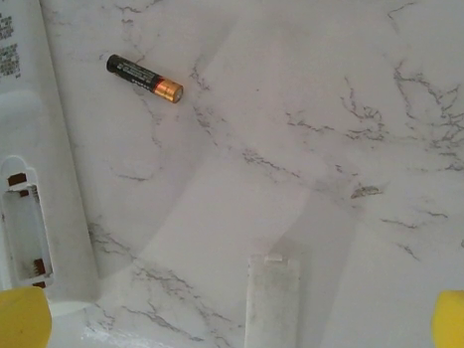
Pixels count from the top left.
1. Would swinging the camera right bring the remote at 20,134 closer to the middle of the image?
No.
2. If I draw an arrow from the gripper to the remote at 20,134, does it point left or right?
Left.
